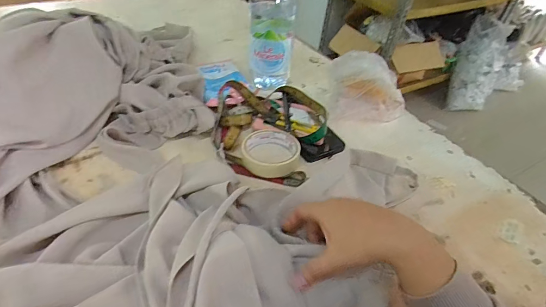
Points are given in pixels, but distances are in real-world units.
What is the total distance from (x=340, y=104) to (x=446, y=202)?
0.234m

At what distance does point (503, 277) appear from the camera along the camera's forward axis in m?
0.388

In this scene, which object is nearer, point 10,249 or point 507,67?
point 10,249

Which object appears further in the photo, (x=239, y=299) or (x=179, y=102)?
(x=179, y=102)

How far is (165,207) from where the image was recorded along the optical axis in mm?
380

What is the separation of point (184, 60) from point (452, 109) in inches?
79.12

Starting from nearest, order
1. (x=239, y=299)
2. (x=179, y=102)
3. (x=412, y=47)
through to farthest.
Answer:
1. (x=239, y=299)
2. (x=179, y=102)
3. (x=412, y=47)

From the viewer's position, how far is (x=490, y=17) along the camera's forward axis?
6.798 feet

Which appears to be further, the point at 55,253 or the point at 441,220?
the point at 441,220

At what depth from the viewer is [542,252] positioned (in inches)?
16.37

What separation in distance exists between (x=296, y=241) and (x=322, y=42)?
5.845 ft

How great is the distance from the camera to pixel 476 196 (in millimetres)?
479

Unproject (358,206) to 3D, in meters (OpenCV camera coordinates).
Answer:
(0.085, 0.053, 0.328)

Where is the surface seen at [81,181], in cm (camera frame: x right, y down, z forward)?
(-26.6, 3.9, 45.7)

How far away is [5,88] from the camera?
0.471 meters

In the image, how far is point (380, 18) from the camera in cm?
163.8

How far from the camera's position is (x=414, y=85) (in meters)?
2.147

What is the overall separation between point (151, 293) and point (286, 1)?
1.659ft

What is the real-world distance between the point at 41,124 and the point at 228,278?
37.3cm

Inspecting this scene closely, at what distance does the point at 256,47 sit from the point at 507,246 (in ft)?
1.614

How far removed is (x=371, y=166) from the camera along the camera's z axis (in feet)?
1.615

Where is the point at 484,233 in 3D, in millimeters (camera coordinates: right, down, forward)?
(278, 105, 431)

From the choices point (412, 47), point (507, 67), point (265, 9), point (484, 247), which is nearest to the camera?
point (484, 247)
